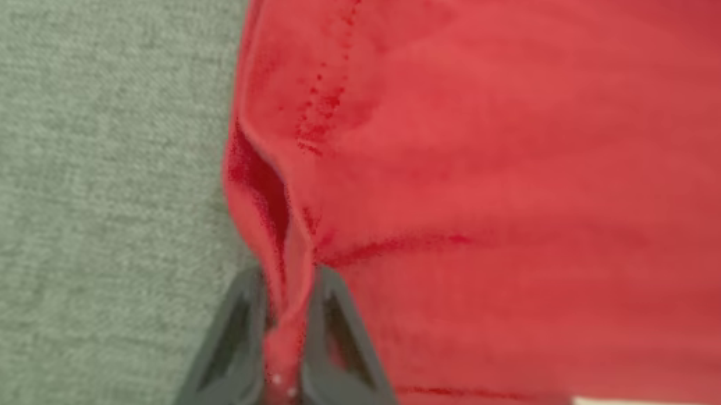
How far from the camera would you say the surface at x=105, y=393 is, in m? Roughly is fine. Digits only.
0.09
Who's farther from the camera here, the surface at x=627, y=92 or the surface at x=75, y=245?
surface at x=627, y=92
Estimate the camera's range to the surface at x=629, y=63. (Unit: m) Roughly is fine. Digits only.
0.15
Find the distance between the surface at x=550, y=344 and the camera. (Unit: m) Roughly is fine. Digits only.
0.11
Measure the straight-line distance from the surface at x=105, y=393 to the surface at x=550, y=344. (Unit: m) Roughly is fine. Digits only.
0.07
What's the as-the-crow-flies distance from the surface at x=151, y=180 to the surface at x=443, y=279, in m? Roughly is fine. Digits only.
0.05
